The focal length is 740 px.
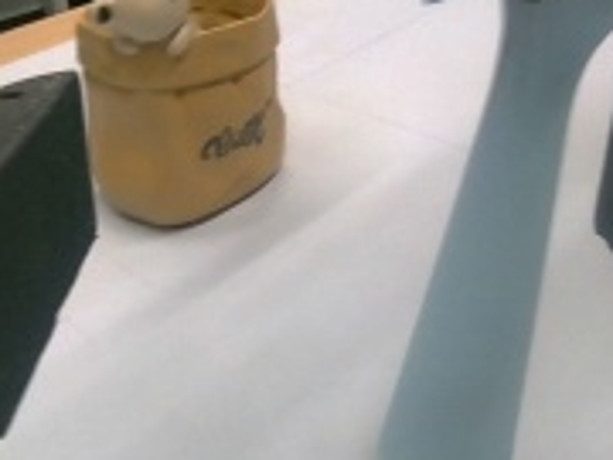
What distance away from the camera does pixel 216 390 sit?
23.0 cm

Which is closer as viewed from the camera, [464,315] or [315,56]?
[464,315]

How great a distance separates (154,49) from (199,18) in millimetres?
71

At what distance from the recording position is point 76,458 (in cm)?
21.2

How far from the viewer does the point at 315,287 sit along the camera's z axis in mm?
267

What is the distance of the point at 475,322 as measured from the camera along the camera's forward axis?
0.151m

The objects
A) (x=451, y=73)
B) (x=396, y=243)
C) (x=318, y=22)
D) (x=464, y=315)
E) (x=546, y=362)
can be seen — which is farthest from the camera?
(x=318, y=22)

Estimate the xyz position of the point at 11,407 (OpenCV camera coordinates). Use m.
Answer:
(-0.034, 0.020, 0.086)

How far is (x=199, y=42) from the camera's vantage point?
25.8 cm

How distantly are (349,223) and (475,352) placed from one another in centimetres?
14.8

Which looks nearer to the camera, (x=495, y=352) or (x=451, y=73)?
(x=495, y=352)

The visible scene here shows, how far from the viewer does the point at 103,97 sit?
27.2 cm

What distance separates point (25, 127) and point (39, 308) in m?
0.023

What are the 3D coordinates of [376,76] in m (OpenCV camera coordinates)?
(0.038, -0.085, 0.402)

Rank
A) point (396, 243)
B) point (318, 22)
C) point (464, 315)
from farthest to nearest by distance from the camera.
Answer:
1. point (318, 22)
2. point (396, 243)
3. point (464, 315)

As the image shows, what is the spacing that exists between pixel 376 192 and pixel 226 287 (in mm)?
82

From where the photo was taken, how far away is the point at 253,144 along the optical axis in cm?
29.4

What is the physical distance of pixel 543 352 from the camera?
0.238m

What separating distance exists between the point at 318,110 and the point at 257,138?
0.085m

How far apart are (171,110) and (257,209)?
0.060 m

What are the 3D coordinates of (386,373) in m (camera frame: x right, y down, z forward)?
(0.025, 0.044, 0.234)

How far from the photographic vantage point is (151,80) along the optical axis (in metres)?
0.258
